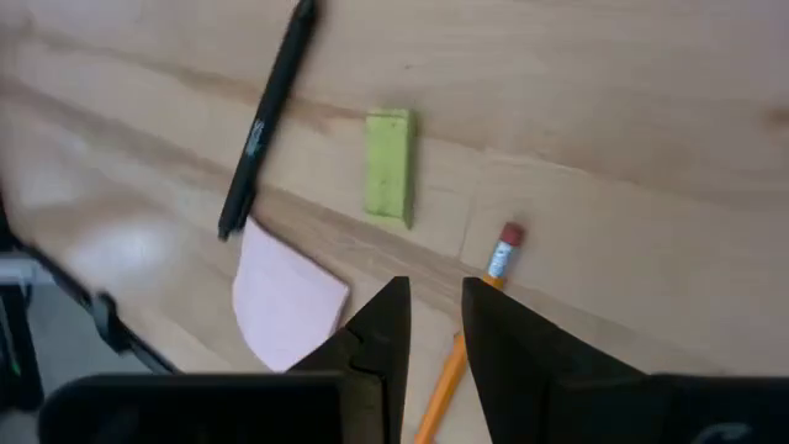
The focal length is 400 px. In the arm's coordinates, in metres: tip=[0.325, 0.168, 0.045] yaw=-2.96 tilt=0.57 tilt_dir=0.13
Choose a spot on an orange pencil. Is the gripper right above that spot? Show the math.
Orange pencil: pixel (511, 239)
Where the gripper would land: (497, 235)
Gap right in the picture ≈ 0.005 m
Gap up in the picture ≈ 0.000 m
Picture right, in the arm's axes = (cos(yaw), sin(yaw)) = (cos(-2.96), sin(-2.96)) = (-0.984, -0.181)
Picture up, in the arm's axes = (-sin(yaw), cos(yaw)) = (0.181, -0.984)
Move = gap right · picture right + gap up · picture up = 0.005 · (-0.984, -0.181) + 0.000 · (0.181, -0.984) = (-0.005, -0.001) m
Target = tip + move = (0.325, 0.168) + (-0.005, -0.001) = (0.320, 0.167) m
Distance to move = √((-0.005)² + (-0.001)²) = 0.005 m
Lined up (within 0.02 m)? 0.005 < 0.02, so yes
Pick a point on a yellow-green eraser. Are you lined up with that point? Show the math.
Yellow-green eraser: pixel (390, 122)
Where the gripper would land: (497, 235)
Gap right in the picture ≈ -0.047 m
Gap up in the picture ≈ 0.039 m
Picture right, in the arm's axes = (cos(yaw), sin(yaw)) = (cos(-2.96), sin(-2.96)) = (-0.984, -0.181)
Picture up, in the arm's axes = (-sin(yaw), cos(yaw)) = (0.181, -0.984)
Move = gap right · picture right + gap up · picture up = -0.047 · (-0.984, -0.181) + 0.039 · (0.181, -0.984) = (0.053, -0.030) m
Target = tip + move = (0.325, 0.168) + (0.053, -0.030) = (0.378, 0.138) m
Distance to move = √(0.053² + (-0.030)²) = 0.061 m
Lined up (within 0.02 m)? 0.061 ≥ 0.02, so no
